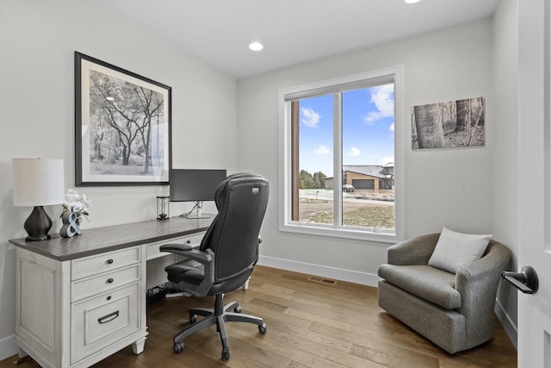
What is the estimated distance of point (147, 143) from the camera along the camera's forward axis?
2805 millimetres

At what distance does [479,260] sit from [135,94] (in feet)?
10.9

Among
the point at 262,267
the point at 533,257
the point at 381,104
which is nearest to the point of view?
the point at 533,257

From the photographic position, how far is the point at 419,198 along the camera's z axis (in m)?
2.89

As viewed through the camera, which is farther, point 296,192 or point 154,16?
point 296,192

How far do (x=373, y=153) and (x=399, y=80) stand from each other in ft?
2.80

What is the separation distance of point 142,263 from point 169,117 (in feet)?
5.70

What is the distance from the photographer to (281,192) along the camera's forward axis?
3.78 meters

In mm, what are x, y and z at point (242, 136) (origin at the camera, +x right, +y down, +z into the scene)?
(-506, -722, 4102)

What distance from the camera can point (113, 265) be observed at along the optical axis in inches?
68.8

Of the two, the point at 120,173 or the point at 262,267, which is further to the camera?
the point at 262,267

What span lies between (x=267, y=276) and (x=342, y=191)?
1.46 metres

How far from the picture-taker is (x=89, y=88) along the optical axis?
2295mm

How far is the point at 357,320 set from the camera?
2.37 meters

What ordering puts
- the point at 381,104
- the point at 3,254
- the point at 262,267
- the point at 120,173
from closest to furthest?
the point at 3,254 → the point at 120,173 → the point at 381,104 → the point at 262,267

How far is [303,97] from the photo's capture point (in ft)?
11.9

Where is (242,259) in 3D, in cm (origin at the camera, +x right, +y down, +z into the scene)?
(-24, 55, 194)

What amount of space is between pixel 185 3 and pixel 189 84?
1043 mm

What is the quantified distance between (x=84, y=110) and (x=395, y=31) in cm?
308

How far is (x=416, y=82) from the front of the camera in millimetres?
2896

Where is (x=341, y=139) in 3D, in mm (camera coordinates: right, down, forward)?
(852, -579, 3477)

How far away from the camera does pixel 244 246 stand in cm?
194

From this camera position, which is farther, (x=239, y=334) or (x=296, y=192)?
(x=296, y=192)
